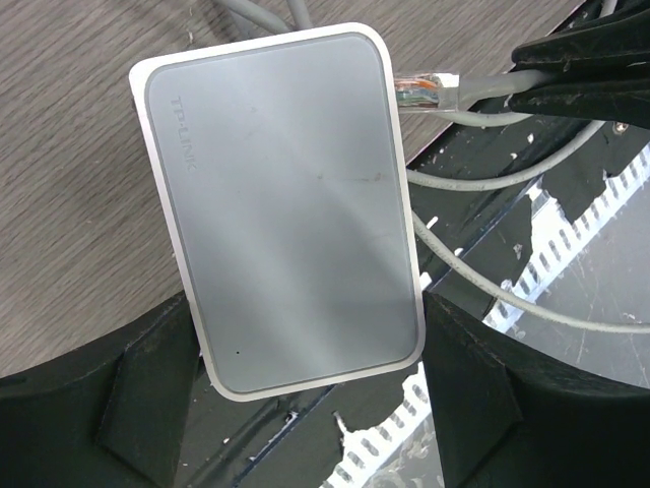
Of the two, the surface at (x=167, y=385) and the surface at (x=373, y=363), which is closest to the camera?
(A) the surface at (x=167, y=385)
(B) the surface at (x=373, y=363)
A
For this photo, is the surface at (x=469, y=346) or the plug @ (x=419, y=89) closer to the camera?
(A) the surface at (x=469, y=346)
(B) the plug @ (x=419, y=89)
A
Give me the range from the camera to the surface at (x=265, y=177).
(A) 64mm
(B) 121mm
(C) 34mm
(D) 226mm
B
